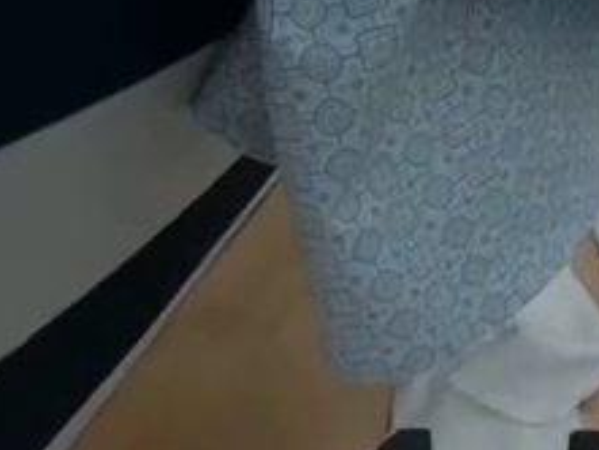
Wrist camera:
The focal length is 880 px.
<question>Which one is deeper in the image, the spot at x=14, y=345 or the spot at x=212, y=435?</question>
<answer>the spot at x=212, y=435</answer>
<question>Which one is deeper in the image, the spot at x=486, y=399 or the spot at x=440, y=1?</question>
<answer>the spot at x=486, y=399</answer>
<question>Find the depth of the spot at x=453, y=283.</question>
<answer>roughly 0.203 m</answer>
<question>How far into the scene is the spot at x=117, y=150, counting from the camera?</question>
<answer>roughly 0.218 m</answer>
